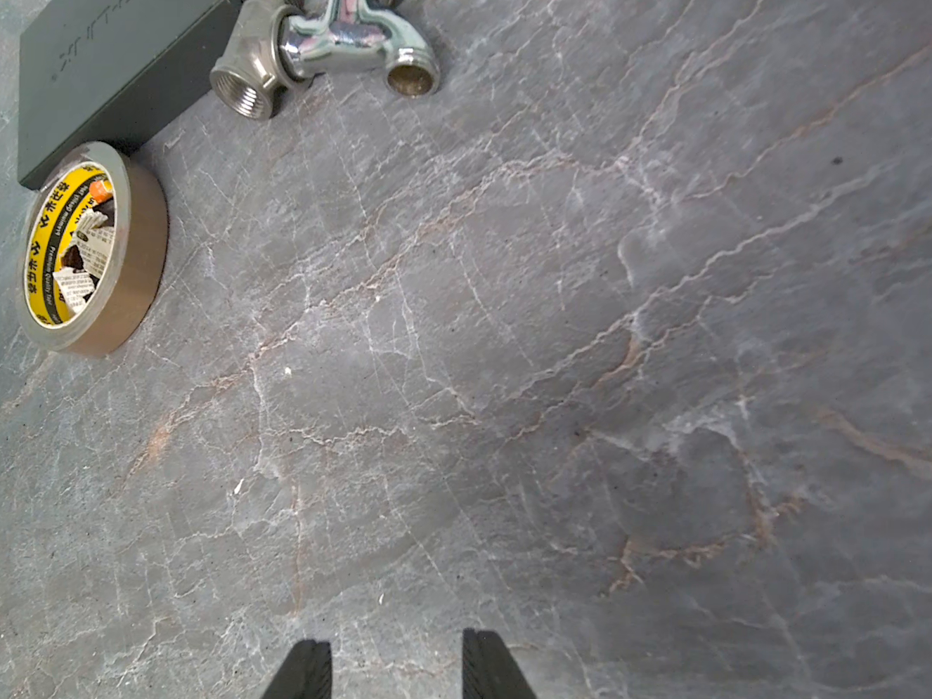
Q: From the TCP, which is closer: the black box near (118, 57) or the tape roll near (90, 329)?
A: tape roll
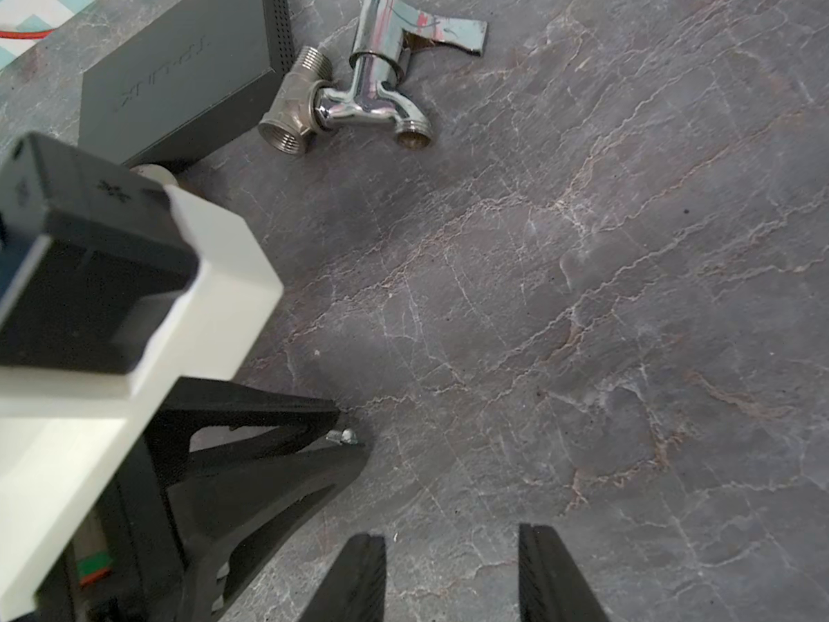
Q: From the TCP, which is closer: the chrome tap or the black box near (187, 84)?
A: chrome tap
